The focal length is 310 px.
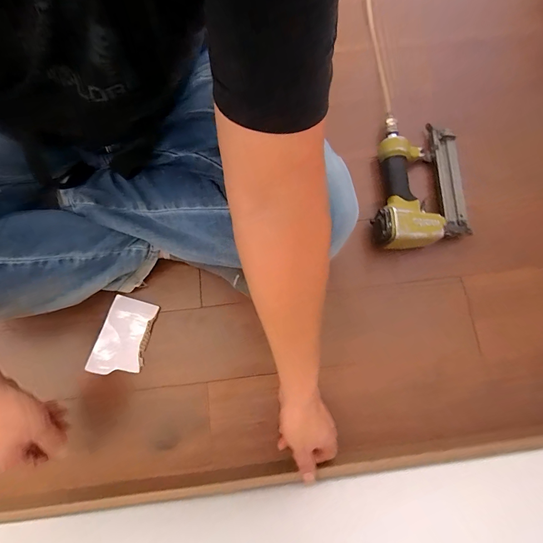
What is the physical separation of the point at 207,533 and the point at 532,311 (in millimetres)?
854

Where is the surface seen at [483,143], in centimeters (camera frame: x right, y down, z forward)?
(56.8, -34.2, 83.8)

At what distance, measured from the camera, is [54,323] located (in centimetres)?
53.5

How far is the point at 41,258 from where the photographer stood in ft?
1.38

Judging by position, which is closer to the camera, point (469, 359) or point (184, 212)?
point (184, 212)

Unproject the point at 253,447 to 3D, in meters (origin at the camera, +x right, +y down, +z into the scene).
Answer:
(-0.027, 0.270, 0.480)

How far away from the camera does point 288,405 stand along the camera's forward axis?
39.4cm

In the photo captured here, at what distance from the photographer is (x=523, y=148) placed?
29.18 inches

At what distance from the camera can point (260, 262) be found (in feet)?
1.02

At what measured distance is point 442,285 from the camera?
0.54 m

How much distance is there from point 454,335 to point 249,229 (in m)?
0.42

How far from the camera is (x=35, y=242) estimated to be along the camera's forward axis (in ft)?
1.38

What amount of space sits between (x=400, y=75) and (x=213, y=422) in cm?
116.4

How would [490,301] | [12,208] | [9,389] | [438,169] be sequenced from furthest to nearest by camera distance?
[490,301], [438,169], [12,208], [9,389]

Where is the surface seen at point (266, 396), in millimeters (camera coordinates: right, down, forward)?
(-7, 196, 491)

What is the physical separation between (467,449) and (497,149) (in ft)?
2.39

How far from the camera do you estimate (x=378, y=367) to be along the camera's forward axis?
20.05 inches

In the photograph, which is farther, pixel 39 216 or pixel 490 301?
pixel 490 301

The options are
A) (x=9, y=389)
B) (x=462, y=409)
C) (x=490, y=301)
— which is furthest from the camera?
(x=490, y=301)

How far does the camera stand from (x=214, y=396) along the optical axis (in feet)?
1.67

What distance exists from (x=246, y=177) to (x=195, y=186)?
15.0cm

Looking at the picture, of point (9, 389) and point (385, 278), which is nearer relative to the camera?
point (9, 389)

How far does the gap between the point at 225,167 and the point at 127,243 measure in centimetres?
27.2
